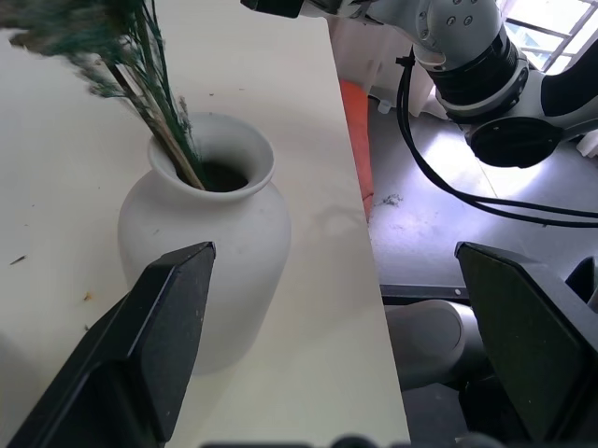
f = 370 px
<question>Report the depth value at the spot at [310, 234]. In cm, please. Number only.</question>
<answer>29.9</answer>
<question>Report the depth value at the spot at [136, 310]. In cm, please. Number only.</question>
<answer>6.5</answer>
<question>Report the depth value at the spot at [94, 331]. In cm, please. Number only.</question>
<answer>6.4</answer>
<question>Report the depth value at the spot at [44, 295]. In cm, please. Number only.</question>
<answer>22.1</answer>
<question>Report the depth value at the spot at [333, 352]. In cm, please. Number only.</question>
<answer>24.0</answer>
